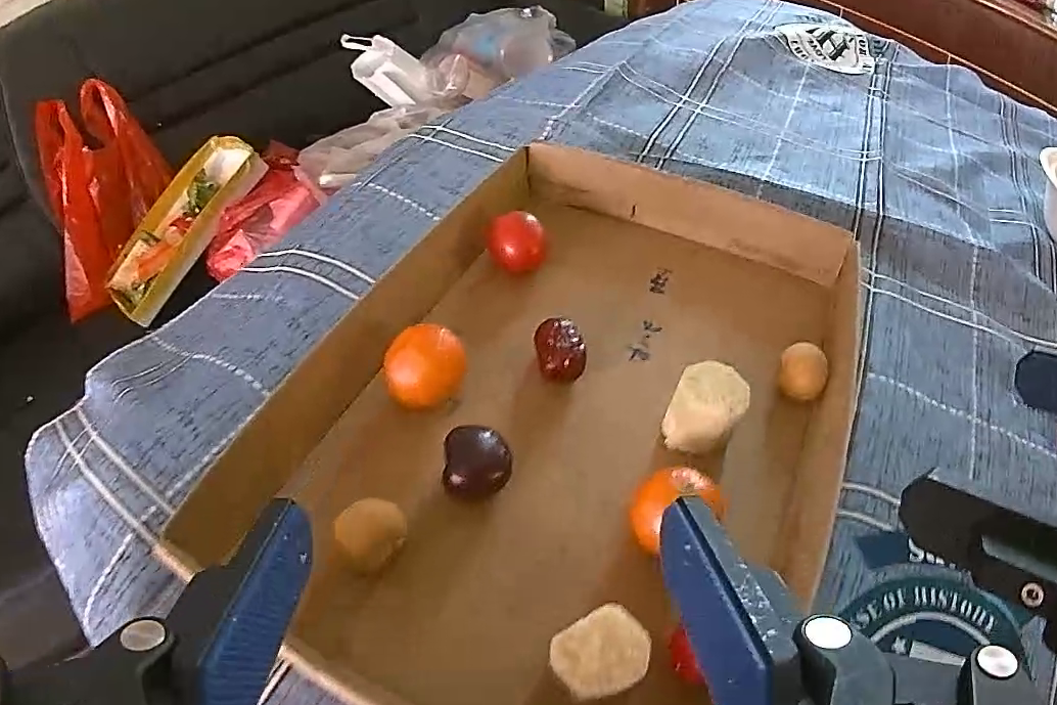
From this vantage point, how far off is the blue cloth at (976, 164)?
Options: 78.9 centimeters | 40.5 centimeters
40.5 centimeters
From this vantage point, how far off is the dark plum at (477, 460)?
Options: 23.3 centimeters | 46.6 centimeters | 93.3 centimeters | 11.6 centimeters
23.3 centimeters
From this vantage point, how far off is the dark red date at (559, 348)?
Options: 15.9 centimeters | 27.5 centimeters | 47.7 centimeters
27.5 centimeters
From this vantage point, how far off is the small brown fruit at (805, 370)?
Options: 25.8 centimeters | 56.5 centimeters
25.8 centimeters
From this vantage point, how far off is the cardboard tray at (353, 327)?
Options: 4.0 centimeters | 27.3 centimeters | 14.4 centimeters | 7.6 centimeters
27.3 centimeters
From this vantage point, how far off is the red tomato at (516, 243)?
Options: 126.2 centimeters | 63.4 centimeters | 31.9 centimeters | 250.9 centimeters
31.9 centimeters
